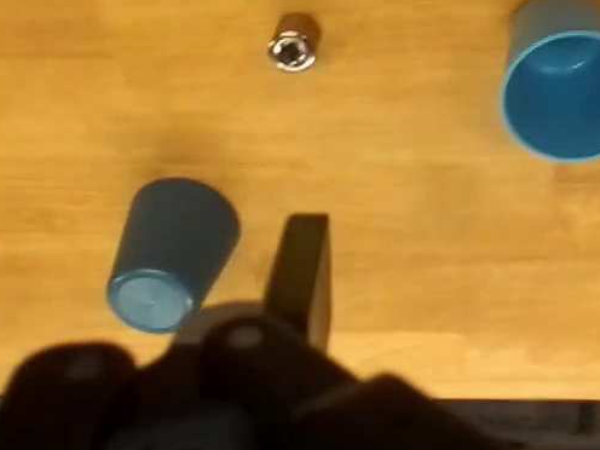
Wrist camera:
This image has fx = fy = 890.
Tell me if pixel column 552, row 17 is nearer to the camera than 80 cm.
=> yes
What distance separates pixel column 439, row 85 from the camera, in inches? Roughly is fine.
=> 21
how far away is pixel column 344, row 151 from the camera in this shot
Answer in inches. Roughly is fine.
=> 23
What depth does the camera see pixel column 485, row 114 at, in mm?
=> 543
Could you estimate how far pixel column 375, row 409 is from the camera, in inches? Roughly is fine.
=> 4
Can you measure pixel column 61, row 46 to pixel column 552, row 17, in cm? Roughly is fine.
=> 30
